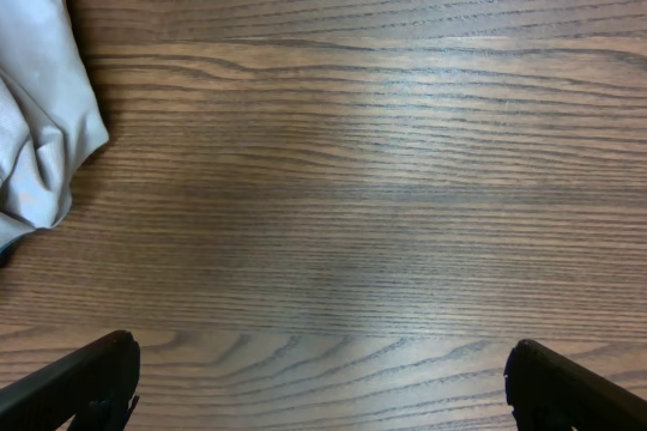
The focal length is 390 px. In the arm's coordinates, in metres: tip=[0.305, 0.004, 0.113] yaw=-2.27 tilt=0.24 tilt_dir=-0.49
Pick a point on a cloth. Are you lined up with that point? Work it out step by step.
Cloth: at (22, 126)
Going straight down, the gripper lands at: (335, 229)
Gap right in the picture ≈ -0.122 m
Gap up in the picture ≈ 0.053 m
Picture right, in the arm's axes = (cos(yaw), sin(yaw)) = (cos(-2.27), sin(-2.27)) = (-0.644, -0.765)
Picture up, in the arm's axes = (-sin(yaw), cos(yaw)) = (0.765, -0.644)
Move = gap right × picture right + gap up × picture up = -0.122 × (-0.644, -0.765) + 0.053 × (0.765, -0.644) = (0.119, 0.059) m
Target = tip + move = (0.305, 0.004) + (0.119, 0.059) = (0.424, 0.063) m
Distance to move = √(0.119² + 0.059²) = 0.133 m
Lined up (within 0.02 m)? 0.133 ≥ 0.02, so no
